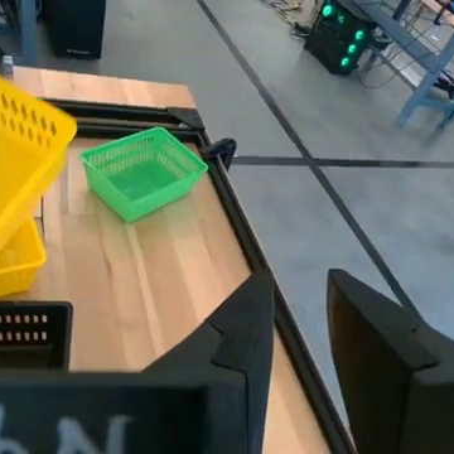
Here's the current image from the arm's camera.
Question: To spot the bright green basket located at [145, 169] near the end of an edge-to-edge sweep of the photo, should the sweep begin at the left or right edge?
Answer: right

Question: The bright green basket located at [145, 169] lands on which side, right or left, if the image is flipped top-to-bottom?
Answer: left

